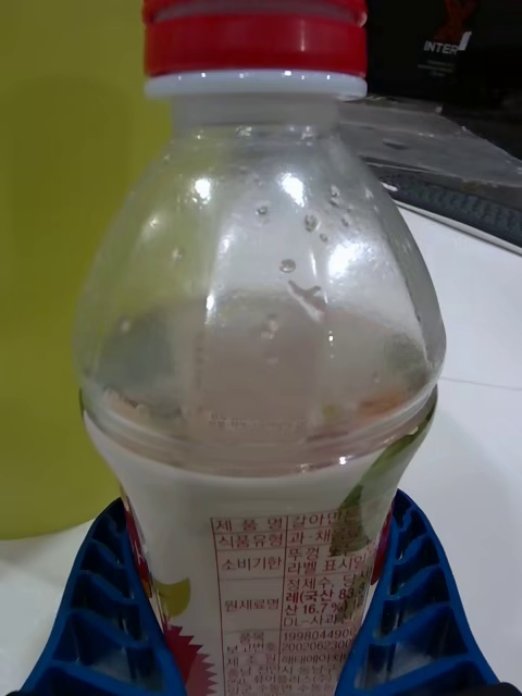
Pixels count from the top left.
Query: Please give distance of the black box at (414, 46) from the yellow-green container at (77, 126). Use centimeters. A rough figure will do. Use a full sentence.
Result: Measured in 3D, the distance from the black box at (414, 46) to the yellow-green container at (77, 126) is 579 centimeters.
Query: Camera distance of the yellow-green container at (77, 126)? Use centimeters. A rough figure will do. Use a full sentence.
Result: Looking through the camera, the yellow-green container at (77, 126) is about 11 centimeters away.
